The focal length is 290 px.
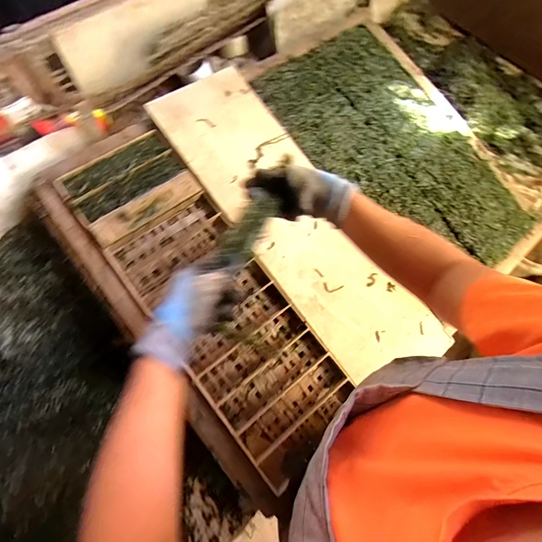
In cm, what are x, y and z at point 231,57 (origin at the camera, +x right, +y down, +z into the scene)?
(-11.5, -61.5, 83.5)

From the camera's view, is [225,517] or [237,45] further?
[237,45]

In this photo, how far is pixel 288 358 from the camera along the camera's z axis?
1.932 ft

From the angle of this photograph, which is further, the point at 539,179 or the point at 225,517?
the point at 539,179

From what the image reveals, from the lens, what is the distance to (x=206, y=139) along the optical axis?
0.631 m

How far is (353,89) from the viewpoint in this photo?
2.453ft

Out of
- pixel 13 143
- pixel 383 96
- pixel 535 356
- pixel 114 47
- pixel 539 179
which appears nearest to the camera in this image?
pixel 535 356

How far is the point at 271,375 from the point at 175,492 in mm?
325

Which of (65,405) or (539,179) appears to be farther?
(539,179)

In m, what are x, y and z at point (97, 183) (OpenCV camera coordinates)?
(-0.351, -0.177, 0.581)

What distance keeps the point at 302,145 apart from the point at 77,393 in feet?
2.265

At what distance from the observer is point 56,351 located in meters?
0.638

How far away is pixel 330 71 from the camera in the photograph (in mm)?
753

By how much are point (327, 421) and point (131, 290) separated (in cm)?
44.9

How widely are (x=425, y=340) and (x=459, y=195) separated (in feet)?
1.297

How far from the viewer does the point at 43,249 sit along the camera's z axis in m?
0.685

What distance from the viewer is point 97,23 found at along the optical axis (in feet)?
2.055

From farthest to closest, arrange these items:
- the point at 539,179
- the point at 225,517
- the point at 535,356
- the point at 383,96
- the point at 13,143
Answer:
the point at 539,179 > the point at 383,96 > the point at 13,143 > the point at 225,517 > the point at 535,356

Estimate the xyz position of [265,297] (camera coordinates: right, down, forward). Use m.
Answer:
(-0.013, 0.055, 0.617)

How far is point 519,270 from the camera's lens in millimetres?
1259

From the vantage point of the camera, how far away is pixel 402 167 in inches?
29.08

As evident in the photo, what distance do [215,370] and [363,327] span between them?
309 millimetres

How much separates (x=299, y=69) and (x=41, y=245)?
2.511 ft
